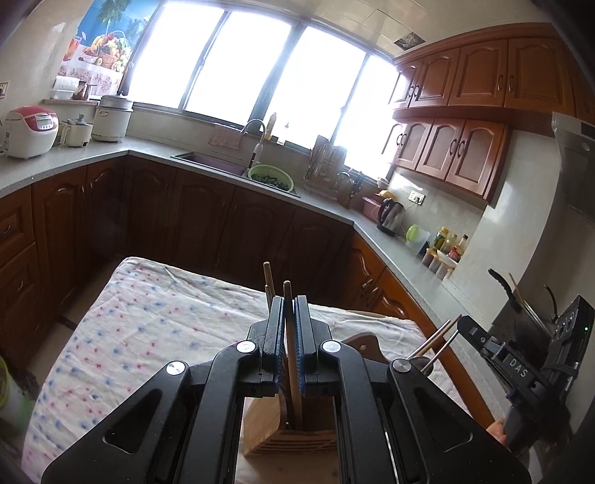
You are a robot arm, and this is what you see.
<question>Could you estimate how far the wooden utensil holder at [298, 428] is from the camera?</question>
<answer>145 millimeters</answer>
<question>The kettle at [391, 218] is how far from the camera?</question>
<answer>1408 millimeters</answer>
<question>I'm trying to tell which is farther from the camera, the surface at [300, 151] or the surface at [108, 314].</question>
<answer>The surface at [300, 151]</answer>
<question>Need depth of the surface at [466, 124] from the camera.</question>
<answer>835 millimeters</answer>
